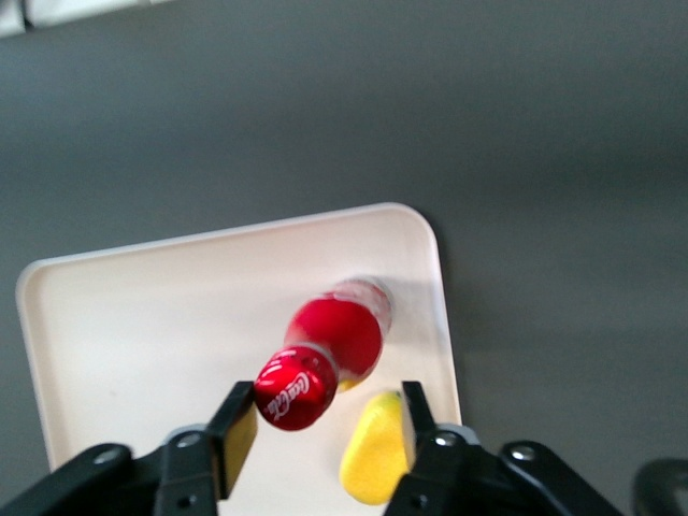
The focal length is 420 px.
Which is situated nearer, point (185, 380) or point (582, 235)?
point (582, 235)

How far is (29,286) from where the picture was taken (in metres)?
0.390

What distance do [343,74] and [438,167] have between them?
10.6 cm

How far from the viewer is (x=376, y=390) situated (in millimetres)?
339

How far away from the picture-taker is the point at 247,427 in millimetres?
141

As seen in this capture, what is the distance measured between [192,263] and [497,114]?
0.278m

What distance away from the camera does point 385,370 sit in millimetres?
337

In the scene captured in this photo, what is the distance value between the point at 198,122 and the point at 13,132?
0.189 metres

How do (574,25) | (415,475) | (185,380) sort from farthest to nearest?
(185,380)
(574,25)
(415,475)

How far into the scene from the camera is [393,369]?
33.5 centimetres

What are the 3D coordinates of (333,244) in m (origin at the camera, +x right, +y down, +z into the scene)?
(-0.012, -0.011, 0.338)

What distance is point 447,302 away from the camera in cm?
32.6

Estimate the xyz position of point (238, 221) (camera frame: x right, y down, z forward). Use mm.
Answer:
(-94, -31, 352)

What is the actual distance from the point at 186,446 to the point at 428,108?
291 millimetres

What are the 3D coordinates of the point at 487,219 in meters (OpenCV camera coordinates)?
(0.106, -0.030, 0.318)

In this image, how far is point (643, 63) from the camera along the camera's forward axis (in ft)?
0.965

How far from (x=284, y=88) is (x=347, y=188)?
9.9cm

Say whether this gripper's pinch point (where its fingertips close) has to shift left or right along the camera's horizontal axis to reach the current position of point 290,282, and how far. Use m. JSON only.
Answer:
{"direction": "left", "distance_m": 0.039}

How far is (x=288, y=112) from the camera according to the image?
34.0 centimetres

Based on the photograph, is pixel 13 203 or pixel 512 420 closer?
pixel 512 420

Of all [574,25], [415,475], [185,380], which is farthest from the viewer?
[185,380]

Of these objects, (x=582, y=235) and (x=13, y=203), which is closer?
(x=582, y=235)

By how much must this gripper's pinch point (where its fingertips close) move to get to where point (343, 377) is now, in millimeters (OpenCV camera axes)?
(7, 1, 34)

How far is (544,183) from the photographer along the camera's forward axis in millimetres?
309

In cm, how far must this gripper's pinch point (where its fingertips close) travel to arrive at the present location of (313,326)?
4.7

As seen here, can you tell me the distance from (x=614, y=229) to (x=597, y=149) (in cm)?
6.0

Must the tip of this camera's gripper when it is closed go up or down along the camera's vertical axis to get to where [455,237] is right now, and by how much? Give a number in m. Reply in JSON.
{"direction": "up", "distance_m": 0.070}
